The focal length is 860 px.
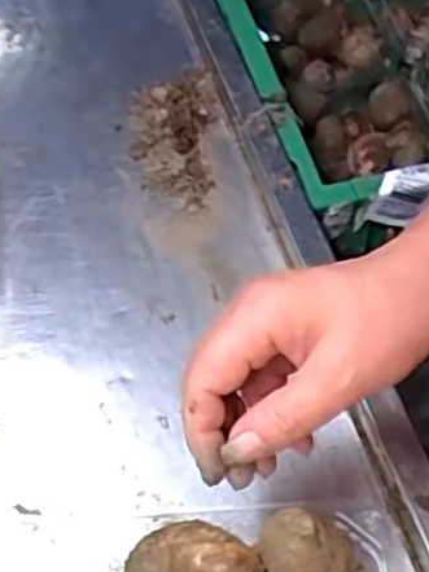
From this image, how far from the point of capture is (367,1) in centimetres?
86.6

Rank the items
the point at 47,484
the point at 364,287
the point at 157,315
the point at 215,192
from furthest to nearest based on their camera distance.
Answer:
the point at 215,192 → the point at 157,315 → the point at 47,484 → the point at 364,287

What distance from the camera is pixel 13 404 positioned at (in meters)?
0.446

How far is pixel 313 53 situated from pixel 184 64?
10.72 inches

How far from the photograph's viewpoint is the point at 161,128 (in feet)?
1.828

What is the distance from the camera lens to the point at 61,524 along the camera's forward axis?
0.411 metres

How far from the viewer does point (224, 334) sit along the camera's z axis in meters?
0.325

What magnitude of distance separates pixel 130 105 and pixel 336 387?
310 millimetres

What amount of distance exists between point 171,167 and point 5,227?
0.109 metres

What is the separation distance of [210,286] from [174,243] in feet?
0.121

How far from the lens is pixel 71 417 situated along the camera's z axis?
445mm

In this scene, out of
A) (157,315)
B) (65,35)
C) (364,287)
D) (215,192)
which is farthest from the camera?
(65,35)

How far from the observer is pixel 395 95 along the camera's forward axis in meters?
0.789

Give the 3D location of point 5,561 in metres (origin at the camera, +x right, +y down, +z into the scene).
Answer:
(-0.100, 0.132, 0.401)

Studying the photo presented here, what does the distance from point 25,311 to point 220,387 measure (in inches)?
7.58

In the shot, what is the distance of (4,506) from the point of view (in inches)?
16.32

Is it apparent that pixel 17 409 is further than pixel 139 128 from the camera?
No

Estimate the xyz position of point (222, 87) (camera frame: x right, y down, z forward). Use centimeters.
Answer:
(0.5, -13.1, 57.7)

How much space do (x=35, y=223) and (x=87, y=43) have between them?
153 millimetres

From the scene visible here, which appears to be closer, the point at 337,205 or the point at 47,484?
the point at 47,484

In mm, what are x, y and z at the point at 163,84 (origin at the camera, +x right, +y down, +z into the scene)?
(-34, -134, 580)

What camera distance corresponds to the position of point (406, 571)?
0.396 m

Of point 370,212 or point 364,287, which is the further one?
point 370,212
